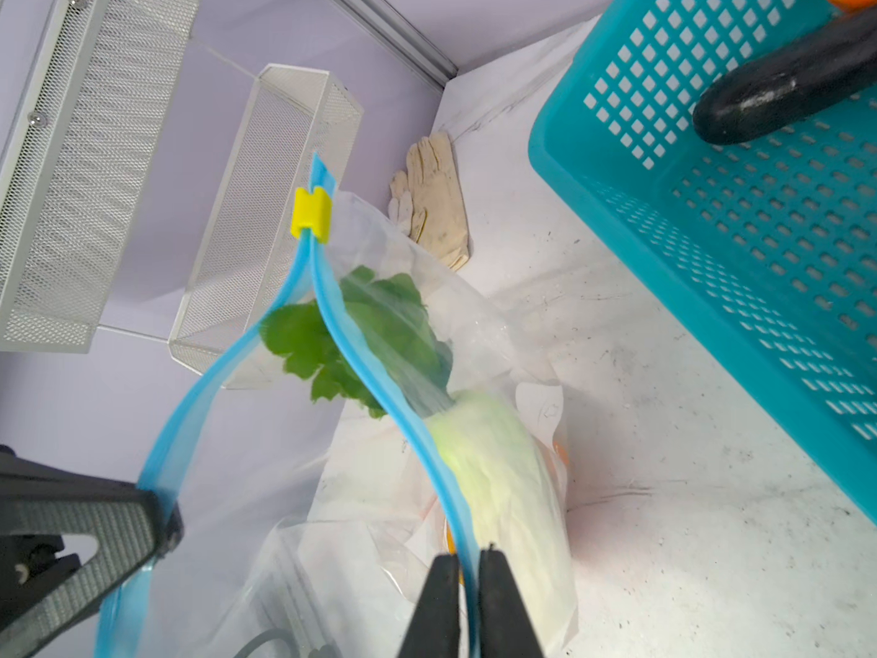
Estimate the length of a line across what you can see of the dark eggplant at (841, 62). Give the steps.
Physical size ≈ 3.9 cm
Edge pixels: (823, 26), (856, 92)
Apparent size = √((856 - 823)² + (92 - 26)²) = 74 px
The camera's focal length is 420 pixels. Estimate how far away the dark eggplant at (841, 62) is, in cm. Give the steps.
Distance = focal length · physical size / apparent size = 420 · 3.9 / 74 = 22.1 cm
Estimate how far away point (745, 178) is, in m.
0.28
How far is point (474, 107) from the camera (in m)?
0.56
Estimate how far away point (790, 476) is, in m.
0.23
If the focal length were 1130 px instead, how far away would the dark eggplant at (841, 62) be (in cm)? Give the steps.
Distance = focal length · physical size / apparent size = 1130 · 3.9 / 74 = 59.6 cm
